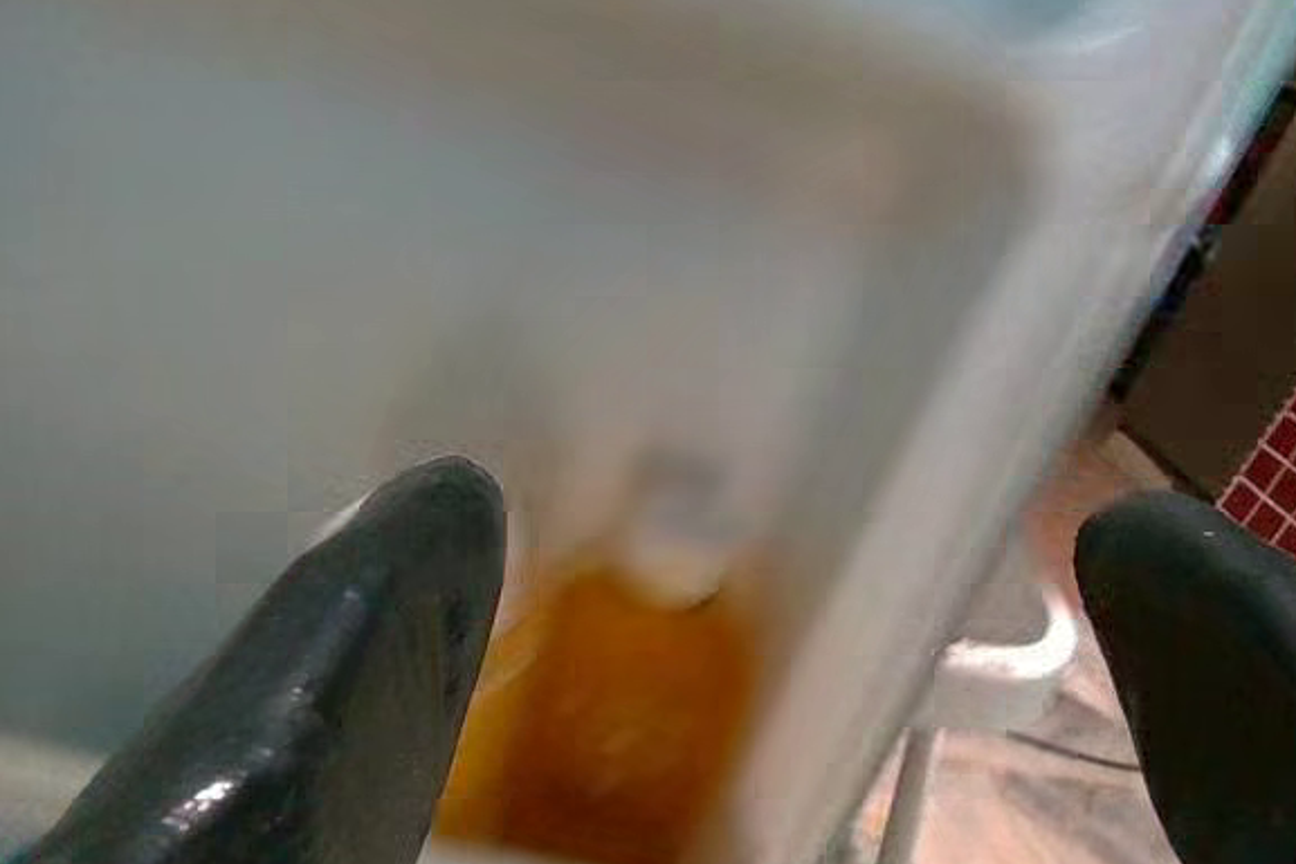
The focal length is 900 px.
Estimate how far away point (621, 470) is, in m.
0.228
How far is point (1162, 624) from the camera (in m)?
0.084
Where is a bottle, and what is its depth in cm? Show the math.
Location: (636, 710)
Endpoints: (544, 637), (752, 695)
Span in pixels = √((752 − 544)² + (695 − 637)²) = 216 px
Physical span ≈ 5.4 cm
Depth = focal length × physical span ÷ span in pixels = 900 × 5.4 ÷ 216 = 22.5 cm
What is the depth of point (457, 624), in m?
0.085
